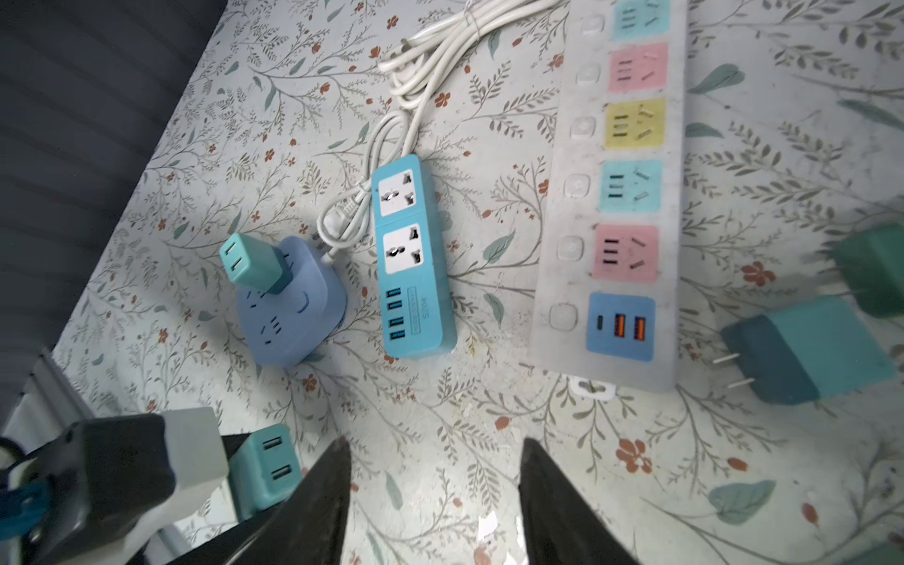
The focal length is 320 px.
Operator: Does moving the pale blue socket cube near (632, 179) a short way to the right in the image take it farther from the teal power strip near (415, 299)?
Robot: yes
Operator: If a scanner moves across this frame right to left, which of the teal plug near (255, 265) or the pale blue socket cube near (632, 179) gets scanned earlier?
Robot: the pale blue socket cube
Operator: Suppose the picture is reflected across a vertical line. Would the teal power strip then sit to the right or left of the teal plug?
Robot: left
